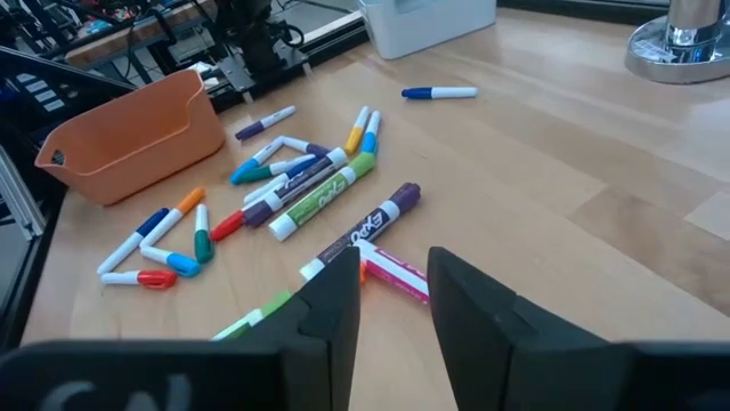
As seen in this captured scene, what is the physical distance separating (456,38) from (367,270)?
43.1 cm

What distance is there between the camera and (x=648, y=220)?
244 mm

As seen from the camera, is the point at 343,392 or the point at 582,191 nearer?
the point at 343,392

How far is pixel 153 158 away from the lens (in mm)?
450

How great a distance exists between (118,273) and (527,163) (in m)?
0.381

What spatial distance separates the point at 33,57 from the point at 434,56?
0.542 meters

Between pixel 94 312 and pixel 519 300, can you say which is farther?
pixel 94 312

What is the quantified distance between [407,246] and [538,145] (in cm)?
15.5

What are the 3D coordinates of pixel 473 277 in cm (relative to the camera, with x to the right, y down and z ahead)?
(2.5, 1.6, 8.4)

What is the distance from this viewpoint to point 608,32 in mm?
446

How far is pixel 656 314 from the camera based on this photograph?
0.659ft

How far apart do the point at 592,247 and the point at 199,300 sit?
0.964 feet

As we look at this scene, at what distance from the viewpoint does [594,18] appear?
479 mm

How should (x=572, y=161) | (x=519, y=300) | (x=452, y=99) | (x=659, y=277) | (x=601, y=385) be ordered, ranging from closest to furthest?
(x=601, y=385), (x=519, y=300), (x=659, y=277), (x=572, y=161), (x=452, y=99)

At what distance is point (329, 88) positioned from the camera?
54.5cm

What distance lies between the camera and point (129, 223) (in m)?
0.421

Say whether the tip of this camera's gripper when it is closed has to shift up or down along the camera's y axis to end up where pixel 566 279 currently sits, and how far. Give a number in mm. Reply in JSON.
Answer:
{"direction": "down", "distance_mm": 27}

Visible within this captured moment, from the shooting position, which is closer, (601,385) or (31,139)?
(601,385)

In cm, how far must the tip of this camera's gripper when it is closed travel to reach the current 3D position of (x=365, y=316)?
15.1

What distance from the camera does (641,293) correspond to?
0.692 ft

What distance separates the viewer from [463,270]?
0.089 metres

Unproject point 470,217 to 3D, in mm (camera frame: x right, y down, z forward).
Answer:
(82, 9, 288)

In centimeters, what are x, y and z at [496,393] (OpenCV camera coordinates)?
(2.3, 3.3, 6.6)

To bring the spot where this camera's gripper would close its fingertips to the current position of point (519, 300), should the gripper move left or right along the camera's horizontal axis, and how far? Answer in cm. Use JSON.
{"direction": "right", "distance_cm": 2.0}

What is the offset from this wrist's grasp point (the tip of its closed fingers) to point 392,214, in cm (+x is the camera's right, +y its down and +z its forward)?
(1.2, -1.2, 18.9)

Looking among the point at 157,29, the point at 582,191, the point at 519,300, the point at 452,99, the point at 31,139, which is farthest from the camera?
the point at 157,29

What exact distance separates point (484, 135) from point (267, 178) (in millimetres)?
231
